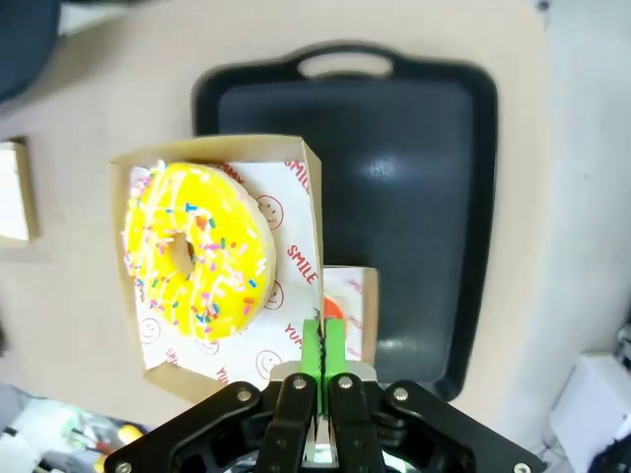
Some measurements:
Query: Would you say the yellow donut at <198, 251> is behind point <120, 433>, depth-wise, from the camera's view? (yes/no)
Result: no
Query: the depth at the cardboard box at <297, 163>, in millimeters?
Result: Around 159 millimeters.
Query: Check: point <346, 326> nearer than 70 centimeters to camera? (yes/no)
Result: yes
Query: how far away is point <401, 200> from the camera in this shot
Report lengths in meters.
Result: Estimated at 0.346 meters.
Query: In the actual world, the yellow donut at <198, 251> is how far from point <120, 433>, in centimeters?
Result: Around 80.1 centimeters.
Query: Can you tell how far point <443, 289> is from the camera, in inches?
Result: The camera is 14.7 inches from point <443, 289>.
